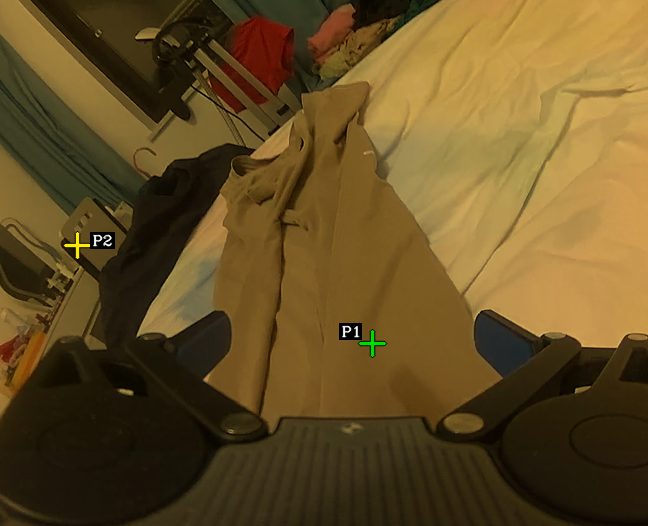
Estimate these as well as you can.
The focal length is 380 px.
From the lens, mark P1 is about 10.6in away.
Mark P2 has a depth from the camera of 50.7in.
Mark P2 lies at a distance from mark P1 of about 57.0in.
